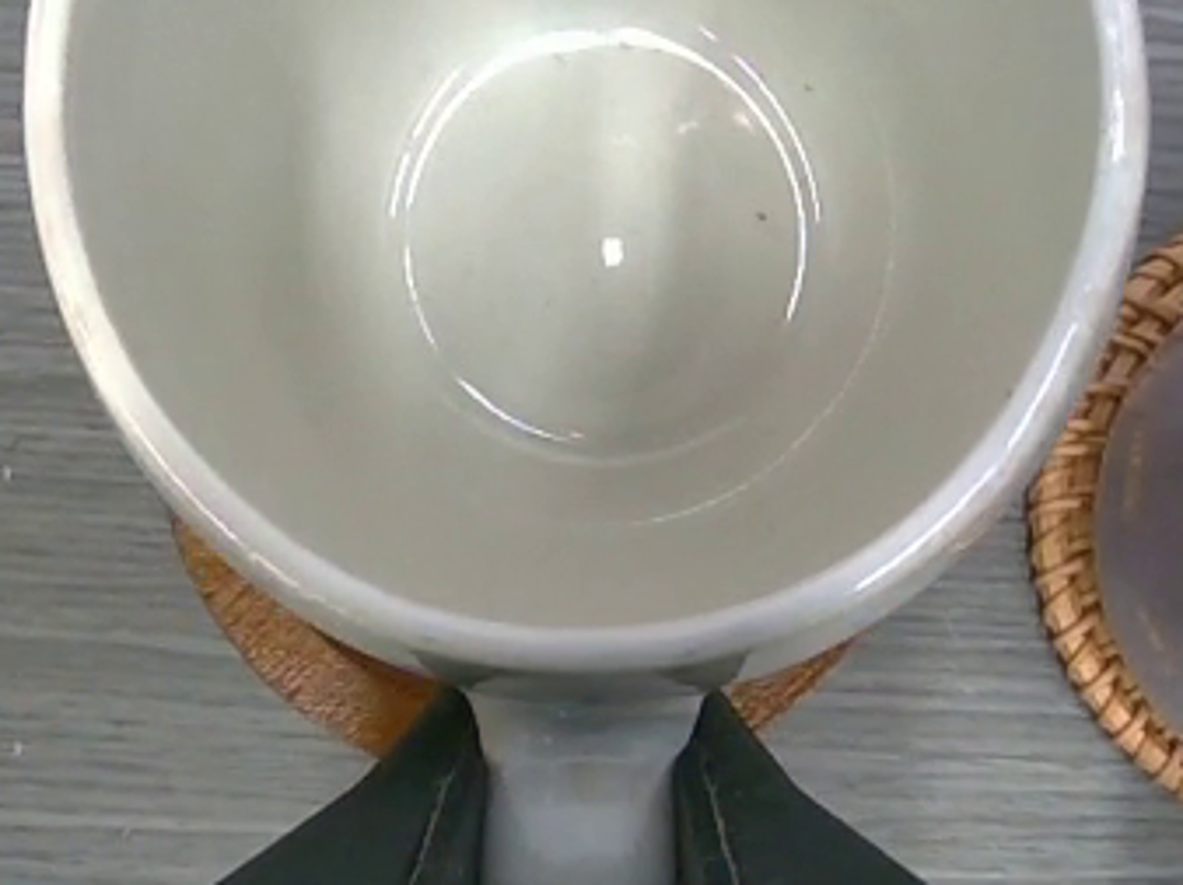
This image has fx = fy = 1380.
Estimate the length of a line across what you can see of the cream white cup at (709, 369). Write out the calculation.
Real size ≈ 7.1 cm
Opposite edges: (89, 369), (1086, 369)
Size in the image = 1086 − 89 = 997 px
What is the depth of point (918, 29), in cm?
12.3
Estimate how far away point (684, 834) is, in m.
0.108
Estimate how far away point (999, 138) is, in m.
0.114
